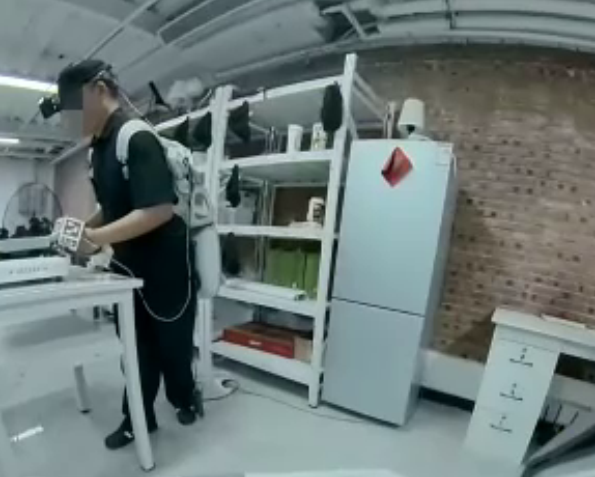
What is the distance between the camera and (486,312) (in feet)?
5.60

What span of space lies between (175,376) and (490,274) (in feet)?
6.21

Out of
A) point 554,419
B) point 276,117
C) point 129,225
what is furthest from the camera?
point 276,117

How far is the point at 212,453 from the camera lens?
1.19m

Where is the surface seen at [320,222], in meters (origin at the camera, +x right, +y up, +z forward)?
(0.128, 0.091, 1.857)

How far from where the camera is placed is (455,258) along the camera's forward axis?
1.87 m

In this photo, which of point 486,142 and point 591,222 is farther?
point 486,142

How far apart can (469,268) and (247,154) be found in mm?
2012

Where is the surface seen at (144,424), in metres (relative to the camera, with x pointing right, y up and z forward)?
(-0.634, -0.667, 1.045)

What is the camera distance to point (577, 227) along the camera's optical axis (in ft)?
4.79

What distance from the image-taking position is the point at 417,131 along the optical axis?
179.2cm

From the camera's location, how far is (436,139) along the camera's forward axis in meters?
2.02

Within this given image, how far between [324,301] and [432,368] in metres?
0.93

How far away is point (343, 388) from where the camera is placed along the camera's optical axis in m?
1.59

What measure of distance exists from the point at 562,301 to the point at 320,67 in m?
2.47

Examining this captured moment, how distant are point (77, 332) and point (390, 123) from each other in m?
2.08

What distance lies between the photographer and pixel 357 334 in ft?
5.13

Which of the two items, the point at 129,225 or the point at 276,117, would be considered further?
the point at 276,117

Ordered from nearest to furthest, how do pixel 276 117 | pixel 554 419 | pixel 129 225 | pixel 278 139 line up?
pixel 129 225 < pixel 554 419 < pixel 276 117 < pixel 278 139

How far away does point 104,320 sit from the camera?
3.15 m

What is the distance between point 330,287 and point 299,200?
1.03 meters

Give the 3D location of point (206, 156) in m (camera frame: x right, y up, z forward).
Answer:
(-0.675, 0.621, 2.459)

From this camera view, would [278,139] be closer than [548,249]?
No
